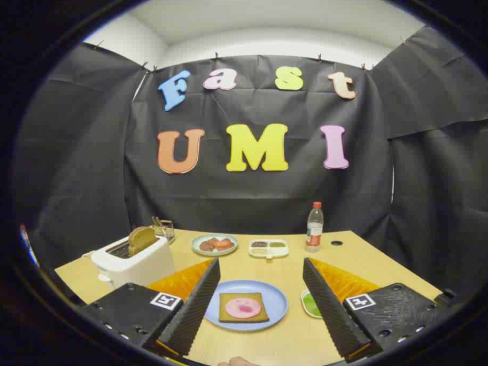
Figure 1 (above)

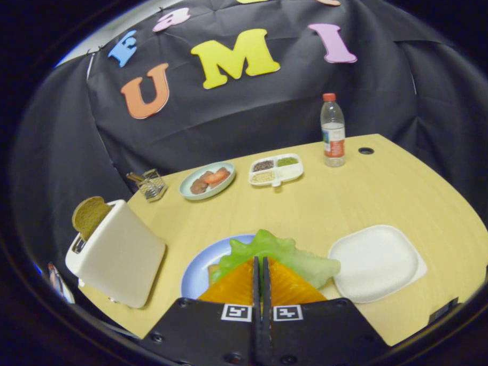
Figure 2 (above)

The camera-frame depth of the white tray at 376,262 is 0.173 m.
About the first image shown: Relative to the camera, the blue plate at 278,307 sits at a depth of 0.282 m.
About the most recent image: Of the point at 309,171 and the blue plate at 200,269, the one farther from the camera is the point at 309,171.
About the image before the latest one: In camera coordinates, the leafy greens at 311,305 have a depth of 0.280 m.
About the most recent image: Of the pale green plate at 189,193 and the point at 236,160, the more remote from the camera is the point at 236,160.
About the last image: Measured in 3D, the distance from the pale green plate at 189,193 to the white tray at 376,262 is 0.541 m.
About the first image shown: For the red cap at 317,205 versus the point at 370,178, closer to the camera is the red cap at 317,205.
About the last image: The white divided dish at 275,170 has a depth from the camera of 0.497 m.
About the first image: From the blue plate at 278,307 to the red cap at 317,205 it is 0.439 m.
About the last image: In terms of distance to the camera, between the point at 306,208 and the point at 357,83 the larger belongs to the point at 357,83.
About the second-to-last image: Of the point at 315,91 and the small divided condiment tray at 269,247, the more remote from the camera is the point at 315,91.
